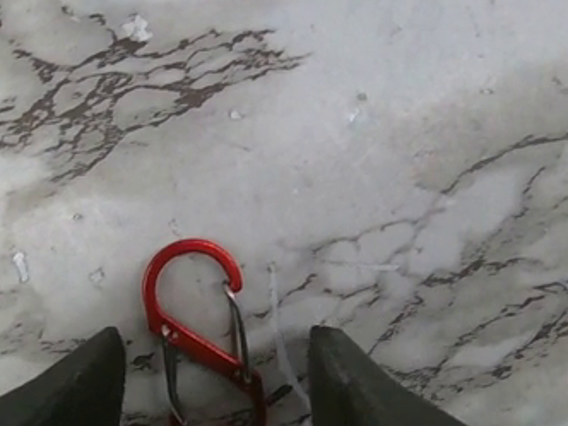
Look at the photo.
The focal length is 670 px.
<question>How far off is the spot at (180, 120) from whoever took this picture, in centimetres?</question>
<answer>It's 15.3 centimetres away.</answer>
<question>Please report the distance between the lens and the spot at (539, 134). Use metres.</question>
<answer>Estimated at 0.166 metres.</answer>
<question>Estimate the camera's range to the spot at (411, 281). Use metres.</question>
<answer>It's about 0.160 metres away.</answer>
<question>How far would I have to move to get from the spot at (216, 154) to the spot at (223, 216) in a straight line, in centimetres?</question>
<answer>Around 1.4 centimetres.</answer>
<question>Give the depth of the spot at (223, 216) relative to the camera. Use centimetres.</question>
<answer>The camera is 15.4 centimetres from the spot at (223, 216).</answer>
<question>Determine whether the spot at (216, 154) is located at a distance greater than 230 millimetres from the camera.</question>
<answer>Nope</answer>
